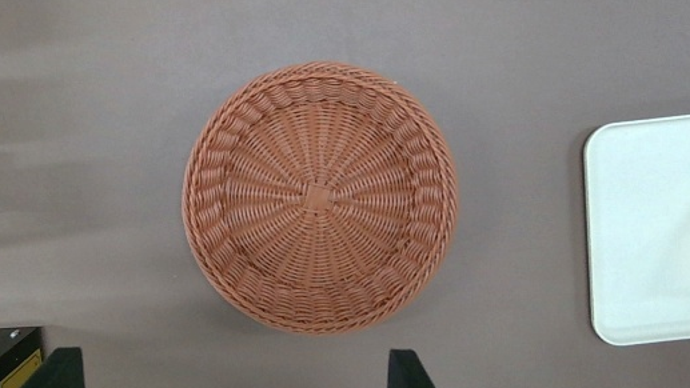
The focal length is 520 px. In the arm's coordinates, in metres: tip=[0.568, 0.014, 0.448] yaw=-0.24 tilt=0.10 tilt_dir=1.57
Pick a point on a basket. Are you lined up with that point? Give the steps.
Basket: pixel (319, 199)
Where the gripper would land: (274, 209)
Offset right in the image: about 0.052 m
Offset up in the image: about 0.012 m
Image right, in the arm's axes = (cos(yaw), sin(yaw)) = (cos(-0.24), sin(-0.24)) = (0.971, -0.238)
Image up, in the arm's axes = (-sin(yaw), cos(yaw)) = (0.238, 0.971)
Move = offset right * image right + offset up * image up = 0.052 * (0.971, -0.238) + 0.012 * (0.238, 0.971) = (0.053, -0.001) m
New position = tip + move = (0.568, 0.014) + (0.053, -0.001) = (0.621, 0.013) m
Length of the move = sqrt(0.053^2 + (-0.001)^2) = 0.053 m
Lined up (within 0.02 m)? 0.053 >= 0.02, so no
